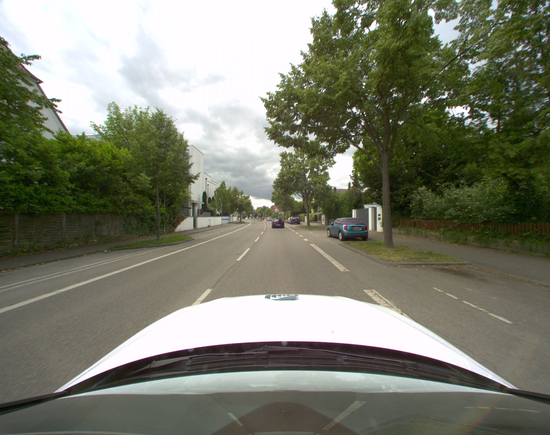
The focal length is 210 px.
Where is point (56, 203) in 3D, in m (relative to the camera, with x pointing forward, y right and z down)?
(9.33, -10.08, -0.57)

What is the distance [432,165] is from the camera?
1492 centimetres

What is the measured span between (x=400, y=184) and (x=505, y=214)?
660 cm

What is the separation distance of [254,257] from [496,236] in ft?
31.6

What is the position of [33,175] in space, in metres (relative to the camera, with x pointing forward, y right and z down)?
(8.25, -9.83, -1.63)

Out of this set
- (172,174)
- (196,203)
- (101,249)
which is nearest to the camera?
(101,249)

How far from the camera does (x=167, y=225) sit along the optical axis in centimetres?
1921

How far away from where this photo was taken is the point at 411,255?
7.13m

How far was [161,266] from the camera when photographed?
6607mm

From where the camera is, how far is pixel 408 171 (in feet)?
47.4

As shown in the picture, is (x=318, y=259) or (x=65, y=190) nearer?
(x=318, y=259)

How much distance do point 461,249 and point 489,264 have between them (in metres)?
2.50

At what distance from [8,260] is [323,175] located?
24173 millimetres

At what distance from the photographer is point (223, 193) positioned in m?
51.1

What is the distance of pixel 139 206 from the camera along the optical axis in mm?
15007

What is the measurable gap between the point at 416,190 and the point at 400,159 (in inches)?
170

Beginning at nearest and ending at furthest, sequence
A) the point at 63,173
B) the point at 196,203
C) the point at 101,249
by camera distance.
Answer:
the point at 63,173 < the point at 101,249 < the point at 196,203

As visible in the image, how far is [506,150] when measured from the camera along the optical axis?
600cm

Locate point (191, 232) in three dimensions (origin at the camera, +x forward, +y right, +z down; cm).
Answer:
(2259, -956, 171)

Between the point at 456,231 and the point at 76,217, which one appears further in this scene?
the point at 76,217

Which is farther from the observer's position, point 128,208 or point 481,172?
point 128,208

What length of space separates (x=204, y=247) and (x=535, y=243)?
43.6ft

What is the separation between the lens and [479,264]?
597cm
